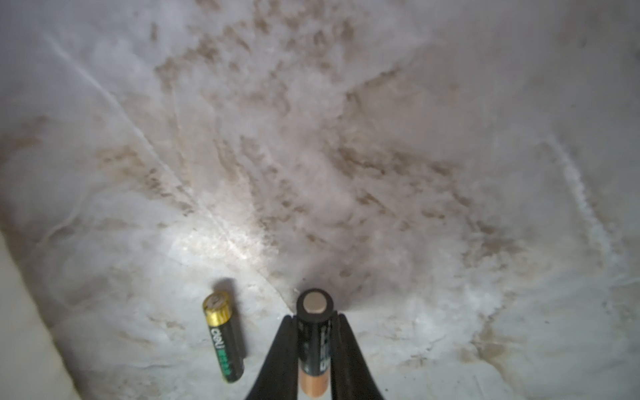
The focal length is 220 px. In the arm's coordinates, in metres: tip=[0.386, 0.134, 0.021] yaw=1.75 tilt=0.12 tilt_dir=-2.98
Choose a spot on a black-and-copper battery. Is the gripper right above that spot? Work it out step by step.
Black-and-copper battery: pixel (313, 346)
Where the gripper would land: (316, 326)
Error right in the image ≈ -0.001 m
Error up in the image ≈ 0.003 m
Image right, in the arm's axes = (cos(yaw), sin(yaw)) = (cos(1.75), sin(1.75)) = (-0.178, 0.984)
Image up, in the arm's axes = (-sin(yaw), cos(yaw)) = (-0.984, -0.178)
Move = error right * image right + error up * image up = -0.001 * (-0.178, 0.984) + 0.003 * (-0.984, -0.178) = (-0.003, -0.002) m
New position = tip + move = (0.386, 0.134) + (-0.003, -0.002) = (0.383, 0.132) m
Length of the move = sqrt((-0.003)^2 + (-0.002)^2) = 0.004 m
Lined up (within 0.02 m)? 0.004 < 0.02, so yes
